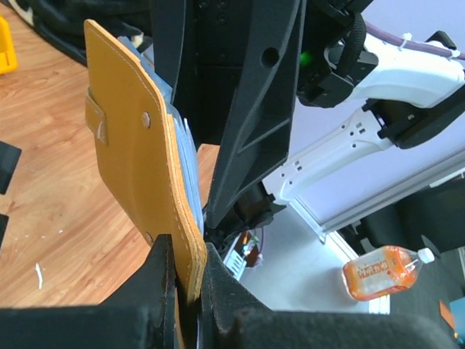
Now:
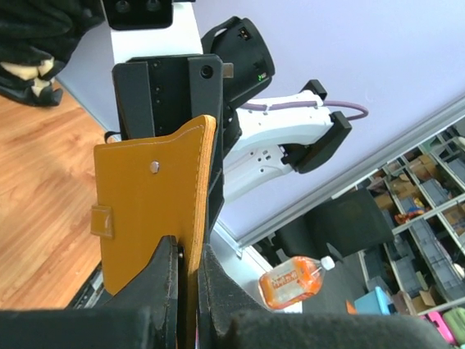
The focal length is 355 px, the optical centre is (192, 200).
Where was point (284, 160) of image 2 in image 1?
[381, 134]
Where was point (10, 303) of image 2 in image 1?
[98, 267]
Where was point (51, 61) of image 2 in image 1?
[140, 36]
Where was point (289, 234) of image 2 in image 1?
[377, 223]
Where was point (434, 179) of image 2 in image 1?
out of view
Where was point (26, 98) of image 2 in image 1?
hidden
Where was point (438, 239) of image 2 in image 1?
out of view
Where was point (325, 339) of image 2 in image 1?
on the gripper
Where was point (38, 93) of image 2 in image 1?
hidden
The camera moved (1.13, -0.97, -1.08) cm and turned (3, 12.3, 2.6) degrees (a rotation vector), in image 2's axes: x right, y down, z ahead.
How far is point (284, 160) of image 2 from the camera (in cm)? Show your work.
In image 1: (381, 134)
Lens distortion: small
With the camera's turn undone = (381, 134) rotated by (-3, -12.3, -2.6) degrees = (288, 152)
Parallax in y = 152 - 160 = -8 px, too small to triangulate
Depth ≈ 55.7 cm
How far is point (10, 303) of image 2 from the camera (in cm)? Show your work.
In image 1: (98, 267)
Lens distortion: small
With the camera's turn undone = (98, 267) rotated by (-3, -12.3, -2.6) degrees = (12, 300)
Parallax in y = 300 - 303 = -3 px, too small to triangulate
Depth ≈ 47.2 cm
